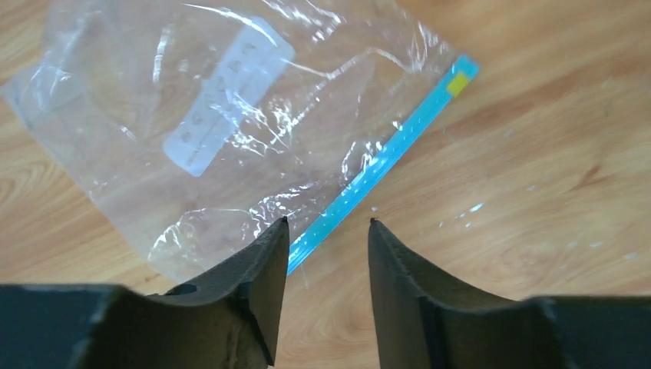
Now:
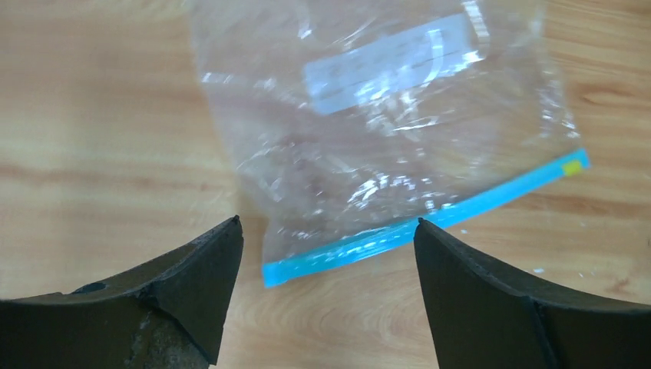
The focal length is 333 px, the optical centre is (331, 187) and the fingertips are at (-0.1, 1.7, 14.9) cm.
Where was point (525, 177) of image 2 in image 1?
[408, 124]
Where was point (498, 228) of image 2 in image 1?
[411, 187]
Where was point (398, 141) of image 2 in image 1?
[271, 160]
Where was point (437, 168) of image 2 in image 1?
[317, 165]
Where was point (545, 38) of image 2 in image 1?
out of view
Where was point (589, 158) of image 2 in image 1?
[473, 62]
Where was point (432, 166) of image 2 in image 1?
[312, 165]
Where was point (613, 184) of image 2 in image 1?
[521, 71]
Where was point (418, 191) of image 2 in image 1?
[304, 197]
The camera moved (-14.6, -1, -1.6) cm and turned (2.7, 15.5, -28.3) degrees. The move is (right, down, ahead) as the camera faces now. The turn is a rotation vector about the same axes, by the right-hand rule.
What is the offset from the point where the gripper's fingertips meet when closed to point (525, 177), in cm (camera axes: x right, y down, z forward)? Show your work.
In image 1: (408, 124)
Lens distortion: small
With the camera's turn undone = (408, 124) rotated by (-2.7, -15.5, 28.3) degrees = (336, 162)
Parallax in x = 336 - 525 = -189 px
Pixels from centre = 336 - 331 = 5 px
Depth = (focal length × move right - pixels from centre × move ahead) / parallax = (333 × (-14.6) - 5 × (-1.6)) / (-189) = (-4861.8 - (-8)) / (-189) = -4853.8 / (-189) = 25.7 cm
Right of the camera = (x - centre x) × depth / focal length = (525 - 331) × 25.7 / 333 = 15.0 cm
Down from the camera = (y - centre y) × depth / focal length = (177 - 187) × 25.7 / 333 = -0.8 cm
From the fingertips = (right, down, depth) - fingertips = (15.0, -0.8, 25.7) - (-0.1, 1.7, 14.9) = (15.1, -2.5, 10.8) cm
Between the fingers? no
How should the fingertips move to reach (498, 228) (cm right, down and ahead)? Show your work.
In image 1: (411, 187)
Lens distortion: small
With the camera's turn undone = (411, 187) rotated by (-2.7, -15.5, 28.3) degrees = (310, 217)
Parallax in x = 310 - 498 = -188 px
Pixels from centre = 310 - 331 = -21 px
Depth = (focal length × move right - pixels from centre × move ahead) / parallax = (333 × (-14.6) - (-21) × (-1.6)) / (-188) = (-4861.8 - 33.6) / (-188) = -4895.4 / (-188) = 26.0 cm
Right of the camera ≈ 13.2 cm
Down from the camera ≈ 3.2 cm
From the fingertips = (right, down, depth) - fingertips = (13.2, 3.2, 26.0) - (-0.1, 1.7, 14.9) = (13.3, 1.5, 11.1) cm
Between the fingers? no
